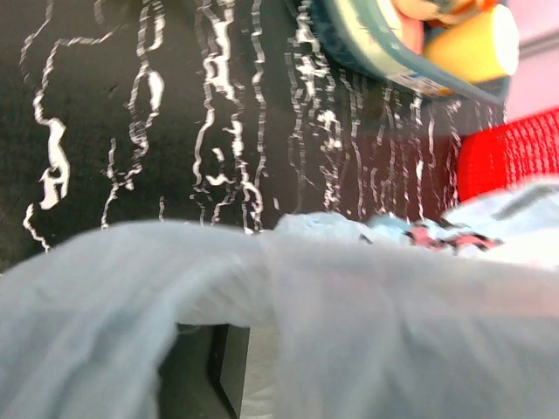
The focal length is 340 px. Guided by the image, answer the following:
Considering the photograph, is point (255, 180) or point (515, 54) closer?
point (255, 180)

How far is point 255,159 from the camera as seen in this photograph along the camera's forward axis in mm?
292

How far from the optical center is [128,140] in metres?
0.225

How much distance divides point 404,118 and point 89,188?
1.284 feet

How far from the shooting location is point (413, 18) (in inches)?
16.72

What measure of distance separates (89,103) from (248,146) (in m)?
0.121

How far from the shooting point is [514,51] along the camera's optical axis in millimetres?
421

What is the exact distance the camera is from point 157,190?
237 millimetres

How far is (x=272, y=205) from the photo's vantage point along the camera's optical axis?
303mm

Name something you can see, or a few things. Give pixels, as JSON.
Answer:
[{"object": "bag", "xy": [349, 315]}]

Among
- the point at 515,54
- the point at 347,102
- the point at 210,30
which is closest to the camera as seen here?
the point at 210,30

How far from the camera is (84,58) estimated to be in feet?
0.688

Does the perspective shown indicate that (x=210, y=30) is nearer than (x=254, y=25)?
Yes

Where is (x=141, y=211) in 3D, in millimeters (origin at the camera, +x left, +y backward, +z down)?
(94, -229, -1)

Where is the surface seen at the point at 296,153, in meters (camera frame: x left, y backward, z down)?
(-0.015, -0.323, -0.056)

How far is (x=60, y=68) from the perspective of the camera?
202 millimetres

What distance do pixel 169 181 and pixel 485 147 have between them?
0.507 metres

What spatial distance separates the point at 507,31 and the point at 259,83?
0.332 meters
